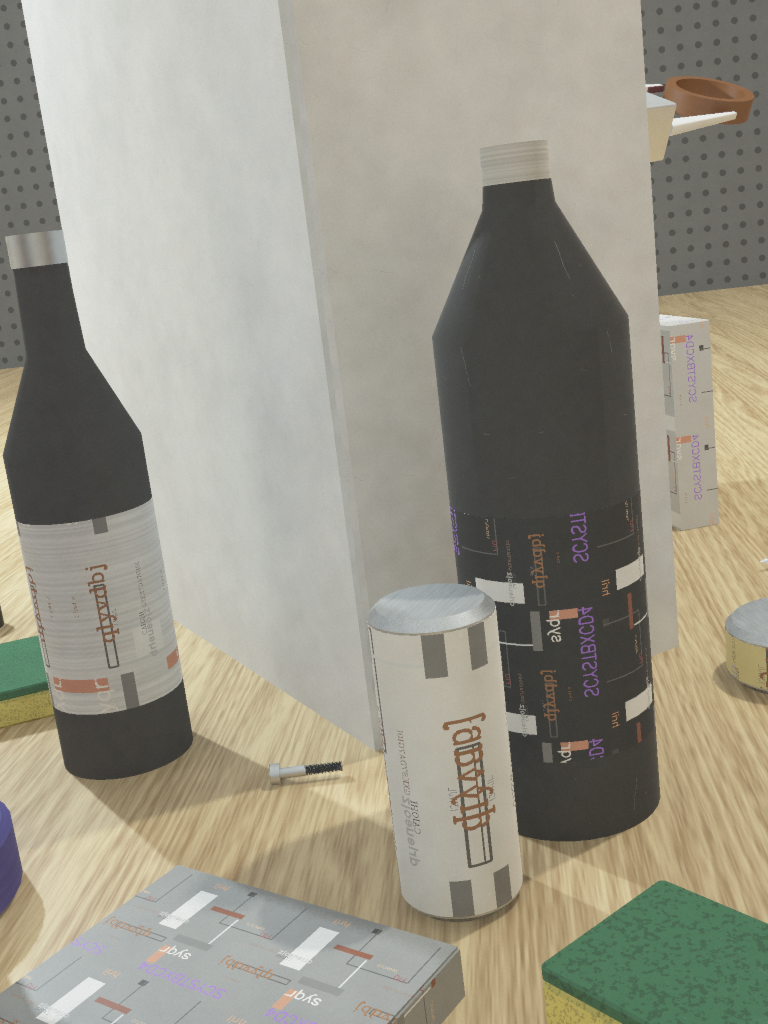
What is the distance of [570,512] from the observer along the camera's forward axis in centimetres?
50.2

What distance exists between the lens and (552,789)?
0.53 meters

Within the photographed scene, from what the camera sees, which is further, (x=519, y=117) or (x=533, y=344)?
(x=519, y=117)

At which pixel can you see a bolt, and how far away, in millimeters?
(300,771), 627 millimeters

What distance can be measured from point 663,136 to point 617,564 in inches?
30.42

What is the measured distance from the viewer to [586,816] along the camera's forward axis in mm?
536

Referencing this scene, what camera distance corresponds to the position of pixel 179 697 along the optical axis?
2.229 ft

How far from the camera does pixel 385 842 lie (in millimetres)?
558

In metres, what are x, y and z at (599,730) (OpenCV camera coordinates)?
(0.097, 0.098, 0.527)

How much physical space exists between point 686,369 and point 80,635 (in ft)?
1.85

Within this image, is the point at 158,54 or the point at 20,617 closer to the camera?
the point at 158,54

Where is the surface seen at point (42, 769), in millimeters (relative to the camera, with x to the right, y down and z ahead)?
(-200, 150, 684)

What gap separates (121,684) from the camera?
2.127ft

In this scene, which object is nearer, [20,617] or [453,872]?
[453,872]

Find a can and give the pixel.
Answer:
(446, 749)

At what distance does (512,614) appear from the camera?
0.52 metres

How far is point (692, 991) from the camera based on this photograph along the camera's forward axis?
376mm

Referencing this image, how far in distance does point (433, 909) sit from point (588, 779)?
3.78 inches

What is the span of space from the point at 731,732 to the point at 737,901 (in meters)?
0.16
